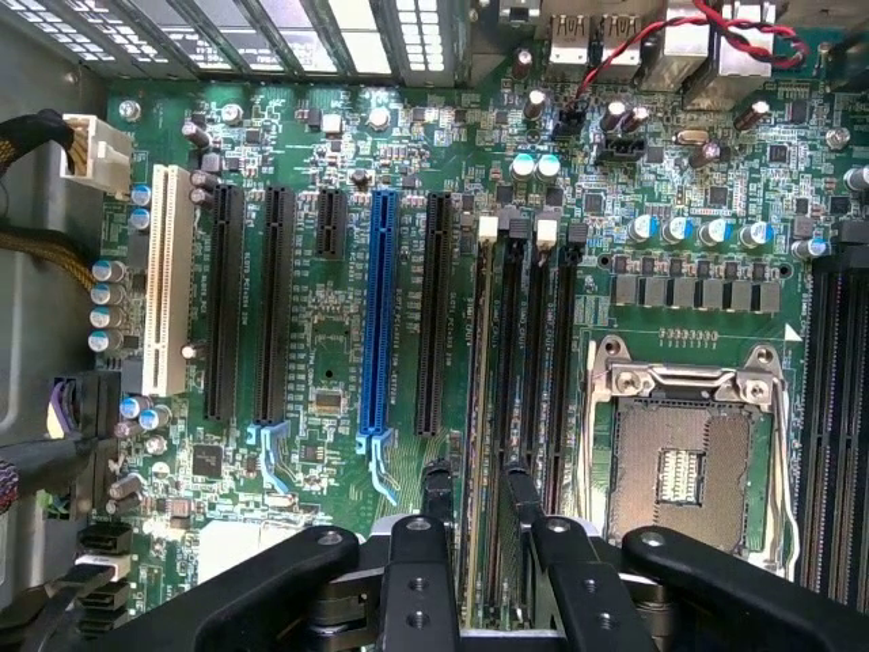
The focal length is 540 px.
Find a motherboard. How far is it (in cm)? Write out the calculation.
Position in the image: (390, 281)
Opposite edges: (107, 368), (808, 319)
Apparent size = sqrt((808 - 107)^2 + (368 - 319)^2) = 703 px
Physical size ≈ 27.1 cm
Depth = focal length * physical size / apparent size = 540 * 27.1 / 703 = 20.8 cm
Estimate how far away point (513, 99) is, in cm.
20.3
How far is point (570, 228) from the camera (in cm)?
18.3
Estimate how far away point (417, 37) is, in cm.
16.9
